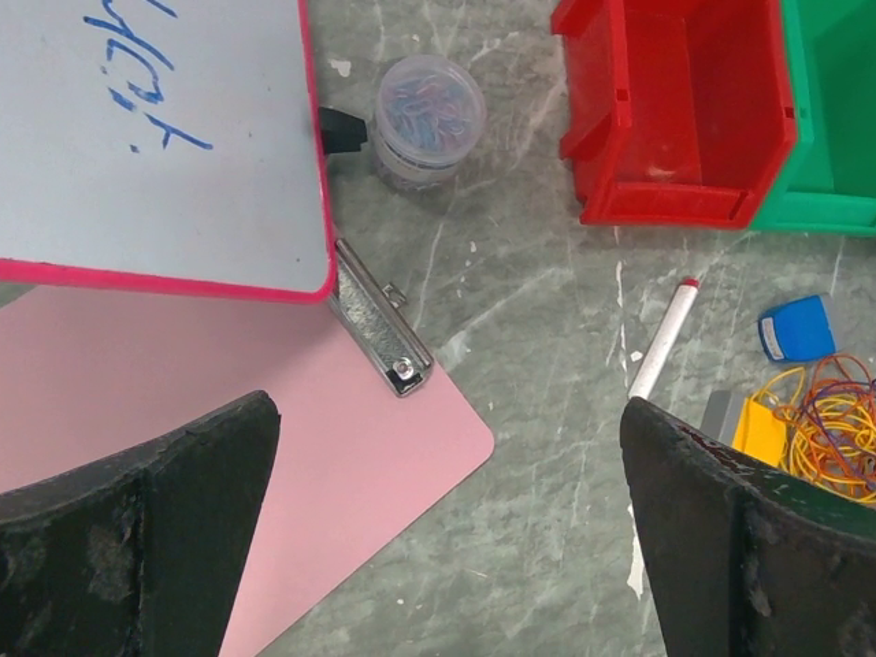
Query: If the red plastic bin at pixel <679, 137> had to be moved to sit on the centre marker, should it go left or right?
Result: left
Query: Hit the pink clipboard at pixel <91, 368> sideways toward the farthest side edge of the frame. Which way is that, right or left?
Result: right
